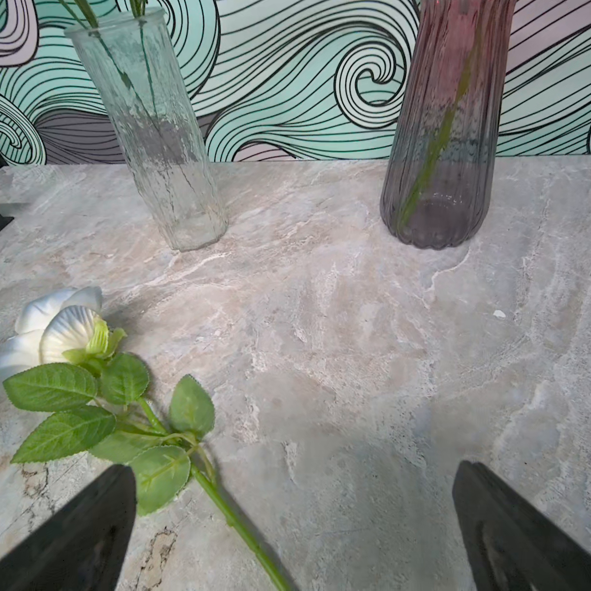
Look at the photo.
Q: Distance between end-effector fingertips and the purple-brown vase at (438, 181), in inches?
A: About 10.7 in
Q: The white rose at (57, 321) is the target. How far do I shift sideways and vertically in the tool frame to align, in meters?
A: 0.179 m to the left; 0.043 m down
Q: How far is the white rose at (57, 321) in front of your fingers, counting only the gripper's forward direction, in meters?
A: About 0.152 m
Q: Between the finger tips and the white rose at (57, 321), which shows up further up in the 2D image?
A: The white rose at (57, 321)
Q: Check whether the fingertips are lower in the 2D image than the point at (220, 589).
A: No
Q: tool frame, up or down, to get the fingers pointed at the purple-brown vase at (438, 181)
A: Up
